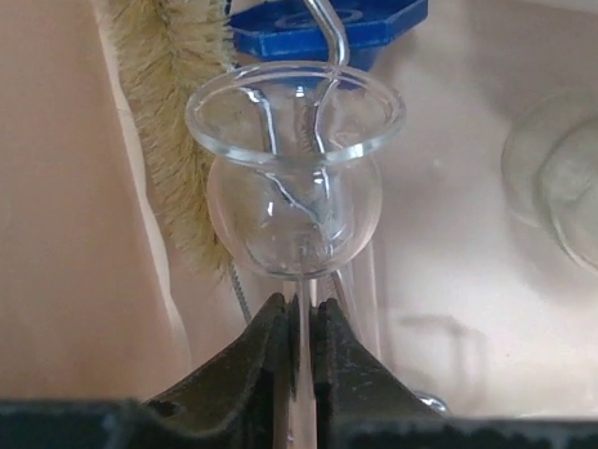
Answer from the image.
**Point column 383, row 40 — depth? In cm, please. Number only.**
13.3

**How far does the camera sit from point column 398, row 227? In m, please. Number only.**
0.201

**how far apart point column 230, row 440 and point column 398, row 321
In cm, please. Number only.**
17.0

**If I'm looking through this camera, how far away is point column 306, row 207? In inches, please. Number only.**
4.9

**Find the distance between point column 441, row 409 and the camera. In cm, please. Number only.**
22.9

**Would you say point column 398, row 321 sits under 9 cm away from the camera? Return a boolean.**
false

